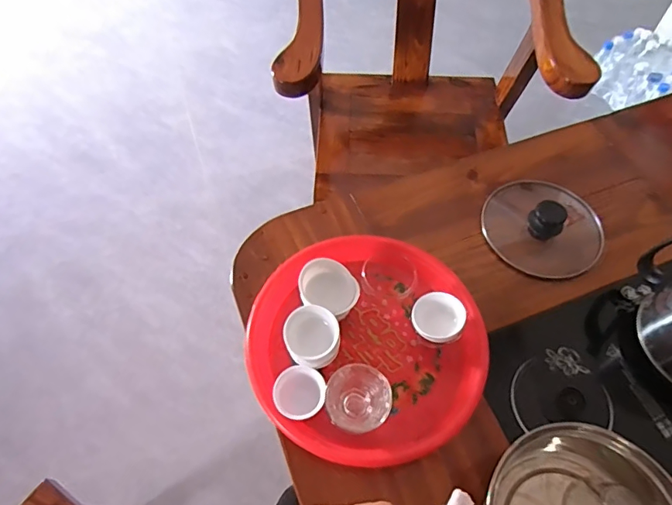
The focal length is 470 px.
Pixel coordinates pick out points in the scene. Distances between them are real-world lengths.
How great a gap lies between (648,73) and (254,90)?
1383mm

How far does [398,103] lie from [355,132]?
174mm

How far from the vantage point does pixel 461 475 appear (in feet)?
1.558

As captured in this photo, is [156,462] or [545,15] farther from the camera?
[156,462]

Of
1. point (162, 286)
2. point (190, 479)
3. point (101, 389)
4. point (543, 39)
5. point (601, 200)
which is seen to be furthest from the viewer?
point (162, 286)

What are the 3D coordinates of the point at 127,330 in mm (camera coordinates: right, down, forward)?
(-589, 220, 1338)

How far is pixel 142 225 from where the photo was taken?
145.5cm

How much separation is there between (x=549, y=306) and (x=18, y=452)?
1275mm

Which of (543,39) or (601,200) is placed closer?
(601,200)

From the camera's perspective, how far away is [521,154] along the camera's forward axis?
2.296ft

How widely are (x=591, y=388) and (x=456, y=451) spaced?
16.3cm

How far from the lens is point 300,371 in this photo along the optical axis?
49.1 cm

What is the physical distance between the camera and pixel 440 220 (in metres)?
0.636

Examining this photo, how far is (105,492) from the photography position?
43.56 inches

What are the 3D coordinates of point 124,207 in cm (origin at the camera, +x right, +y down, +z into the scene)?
(-69.0, -14.8, 154.6)

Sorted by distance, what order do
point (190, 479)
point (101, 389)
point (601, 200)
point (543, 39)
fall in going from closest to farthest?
point (601, 200) < point (543, 39) < point (190, 479) < point (101, 389)

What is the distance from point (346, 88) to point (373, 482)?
107.0 cm

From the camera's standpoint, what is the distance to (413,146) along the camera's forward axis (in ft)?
3.746

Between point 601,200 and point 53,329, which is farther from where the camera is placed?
point 53,329

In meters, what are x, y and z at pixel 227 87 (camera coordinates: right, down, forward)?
(-0.462, -0.703, 2.016)

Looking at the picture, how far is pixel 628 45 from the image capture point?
1692 millimetres

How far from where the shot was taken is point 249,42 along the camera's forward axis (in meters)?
2.075

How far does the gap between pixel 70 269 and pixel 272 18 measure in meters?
1.423
